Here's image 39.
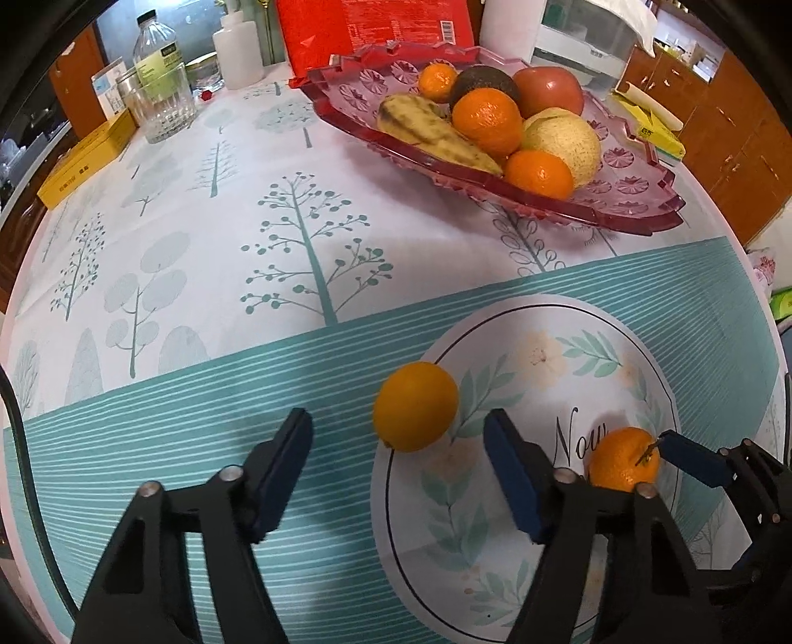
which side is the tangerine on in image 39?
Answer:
right
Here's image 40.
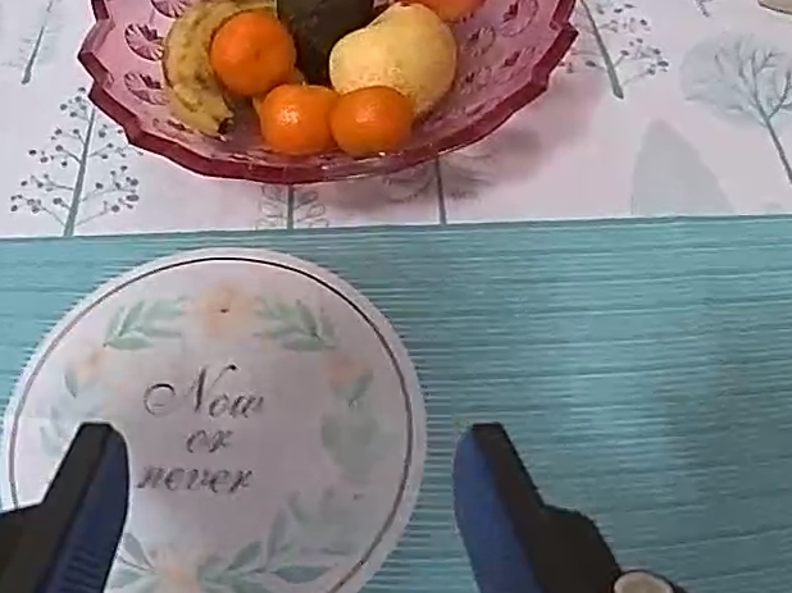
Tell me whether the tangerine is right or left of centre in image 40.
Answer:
left
